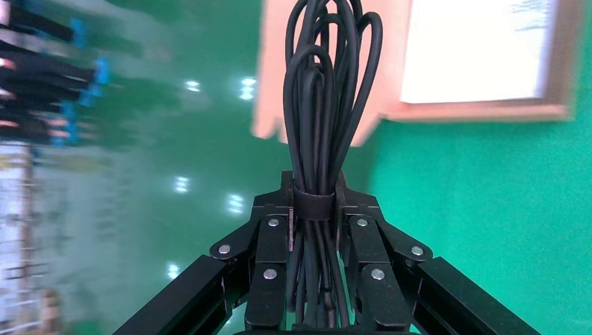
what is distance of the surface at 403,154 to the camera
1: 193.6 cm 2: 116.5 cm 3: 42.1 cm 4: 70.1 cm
3: 42.1 cm
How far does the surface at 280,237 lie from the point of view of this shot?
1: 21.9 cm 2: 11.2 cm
2: 11.2 cm
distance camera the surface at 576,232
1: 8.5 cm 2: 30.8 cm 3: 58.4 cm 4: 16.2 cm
2: 30.8 cm
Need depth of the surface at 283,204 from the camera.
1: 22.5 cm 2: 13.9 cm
2: 13.9 cm
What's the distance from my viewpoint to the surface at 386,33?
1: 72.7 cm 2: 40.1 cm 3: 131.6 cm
2: 40.1 cm
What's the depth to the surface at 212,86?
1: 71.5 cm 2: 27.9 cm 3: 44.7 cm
1: 71.5 cm
